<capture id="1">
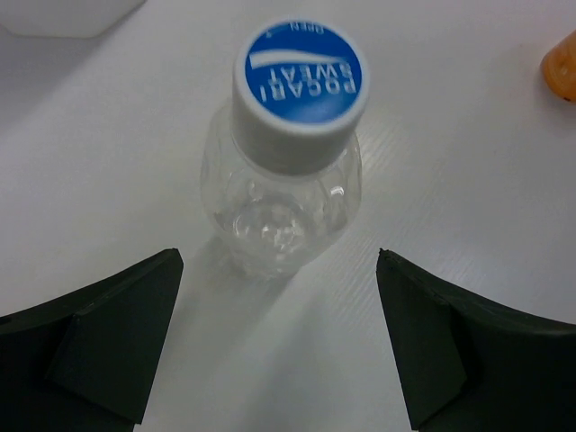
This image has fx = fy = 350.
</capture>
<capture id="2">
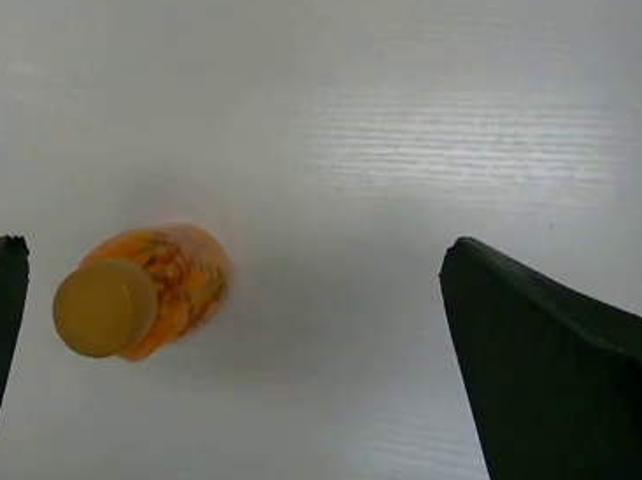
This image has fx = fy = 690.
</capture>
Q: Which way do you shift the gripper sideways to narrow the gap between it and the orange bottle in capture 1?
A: right
